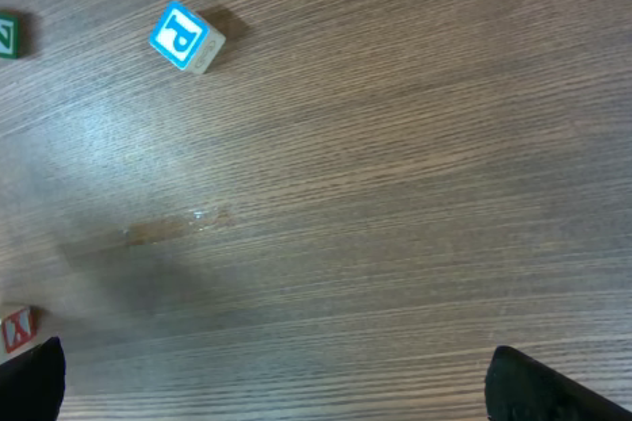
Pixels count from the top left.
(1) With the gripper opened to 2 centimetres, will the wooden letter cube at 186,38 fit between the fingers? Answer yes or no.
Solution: no
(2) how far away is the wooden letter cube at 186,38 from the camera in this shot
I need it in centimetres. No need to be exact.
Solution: around 26 centimetres
